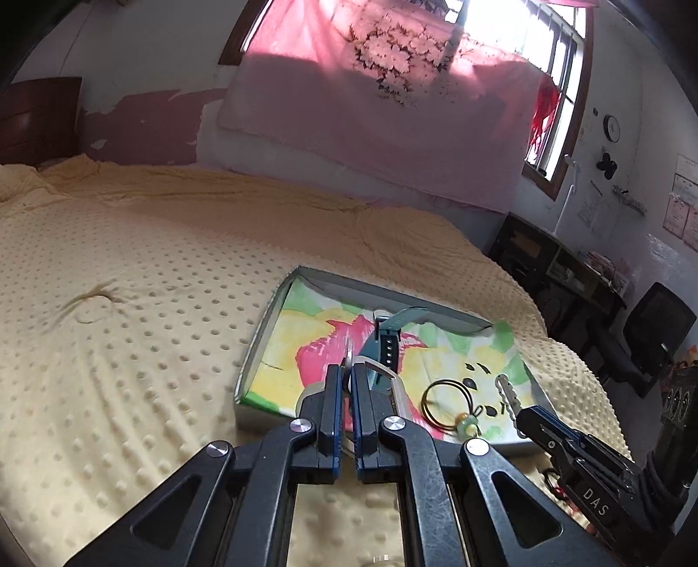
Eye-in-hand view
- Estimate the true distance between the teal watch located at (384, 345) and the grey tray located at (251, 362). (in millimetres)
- About 113 millimetres
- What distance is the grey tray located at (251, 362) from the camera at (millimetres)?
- About 208 millimetres
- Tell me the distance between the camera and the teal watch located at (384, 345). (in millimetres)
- About 226 millimetres
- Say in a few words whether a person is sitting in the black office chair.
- No, it's empty.
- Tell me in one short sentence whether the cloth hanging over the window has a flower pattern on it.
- Yes, the cloth has a flower pattern on it.
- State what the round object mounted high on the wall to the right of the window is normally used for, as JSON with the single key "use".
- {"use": "telling the time"}
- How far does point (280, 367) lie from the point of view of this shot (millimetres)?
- About 242 millimetres
